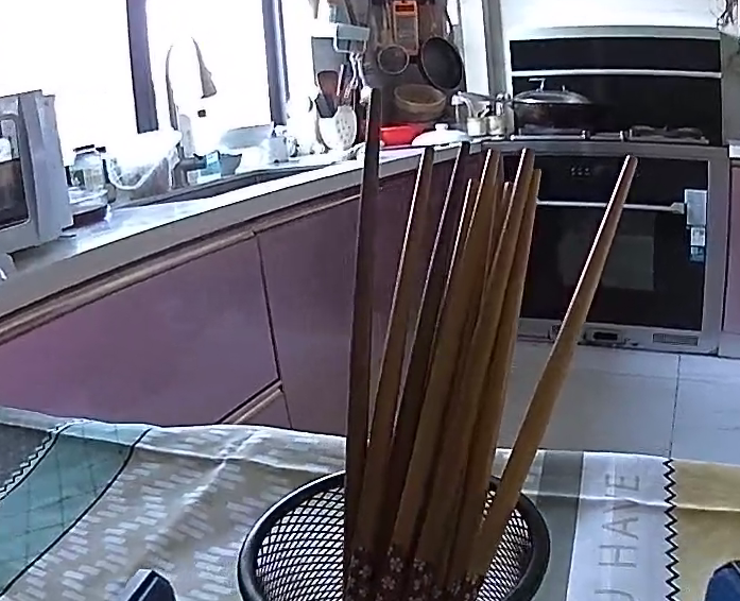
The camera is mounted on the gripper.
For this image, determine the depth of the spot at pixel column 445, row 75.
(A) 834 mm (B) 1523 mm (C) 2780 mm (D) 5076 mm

C

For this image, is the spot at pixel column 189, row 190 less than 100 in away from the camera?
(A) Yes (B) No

A

